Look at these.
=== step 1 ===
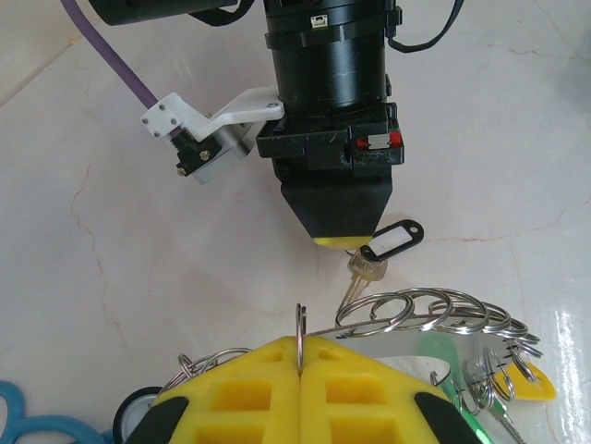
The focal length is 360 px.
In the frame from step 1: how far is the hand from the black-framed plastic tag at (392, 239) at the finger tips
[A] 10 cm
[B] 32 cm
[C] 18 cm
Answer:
[C] 18 cm
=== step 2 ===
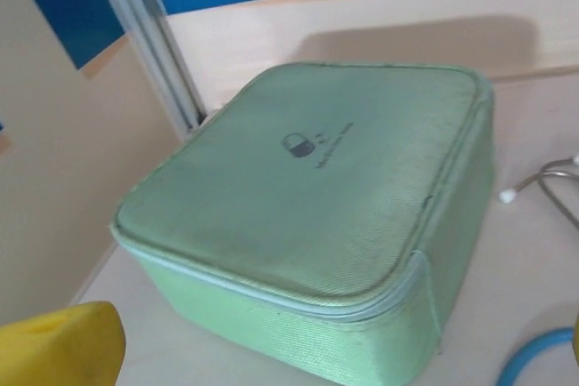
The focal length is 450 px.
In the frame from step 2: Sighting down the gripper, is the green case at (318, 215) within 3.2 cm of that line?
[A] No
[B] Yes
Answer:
[A] No
